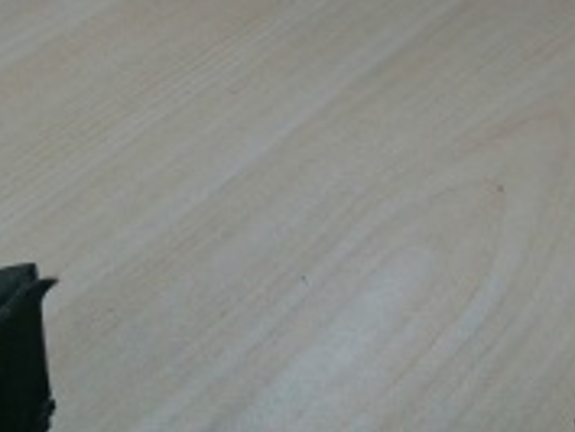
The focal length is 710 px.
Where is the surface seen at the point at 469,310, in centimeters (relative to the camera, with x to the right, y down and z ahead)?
(3.6, 1.9, 14.2)

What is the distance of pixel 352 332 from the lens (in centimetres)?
13.9

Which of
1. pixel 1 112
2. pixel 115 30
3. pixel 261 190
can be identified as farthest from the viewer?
pixel 115 30

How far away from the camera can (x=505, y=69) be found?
7.65 inches

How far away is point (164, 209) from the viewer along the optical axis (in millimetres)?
162

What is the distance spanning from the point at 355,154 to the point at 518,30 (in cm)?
7.0

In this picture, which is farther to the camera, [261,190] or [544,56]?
[544,56]

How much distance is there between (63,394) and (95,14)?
12.9 centimetres

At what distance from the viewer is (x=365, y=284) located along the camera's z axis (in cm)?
14.7

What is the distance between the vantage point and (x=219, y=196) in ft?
0.540

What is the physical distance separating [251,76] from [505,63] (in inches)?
2.72

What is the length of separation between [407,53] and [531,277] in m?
0.080

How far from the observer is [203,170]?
17.0cm

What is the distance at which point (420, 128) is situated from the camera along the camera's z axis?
0.179 meters

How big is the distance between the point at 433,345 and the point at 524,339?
1.8 centimetres

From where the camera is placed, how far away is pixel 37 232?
15.8cm

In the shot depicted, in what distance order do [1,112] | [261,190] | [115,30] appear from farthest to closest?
[115,30] → [1,112] → [261,190]

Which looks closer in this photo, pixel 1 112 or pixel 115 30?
pixel 1 112

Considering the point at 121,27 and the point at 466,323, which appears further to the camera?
the point at 121,27

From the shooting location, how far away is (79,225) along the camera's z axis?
15.9cm

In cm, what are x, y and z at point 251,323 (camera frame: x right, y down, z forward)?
(-0.7, 2.2, 14.1)

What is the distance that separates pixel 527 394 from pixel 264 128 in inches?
3.54

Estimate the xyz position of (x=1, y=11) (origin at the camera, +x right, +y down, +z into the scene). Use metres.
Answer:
(-0.089, -0.064, 0.219)
